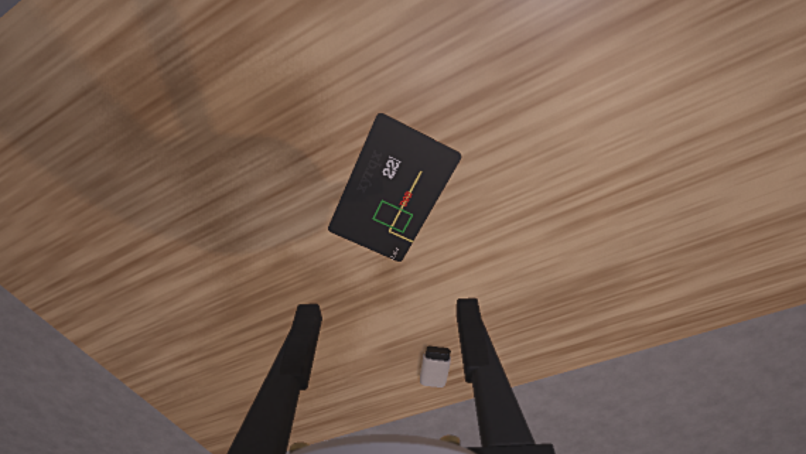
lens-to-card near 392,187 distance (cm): 23.0
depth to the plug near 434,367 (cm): 29.2
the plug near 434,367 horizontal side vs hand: right
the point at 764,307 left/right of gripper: right
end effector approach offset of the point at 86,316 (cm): 10.5
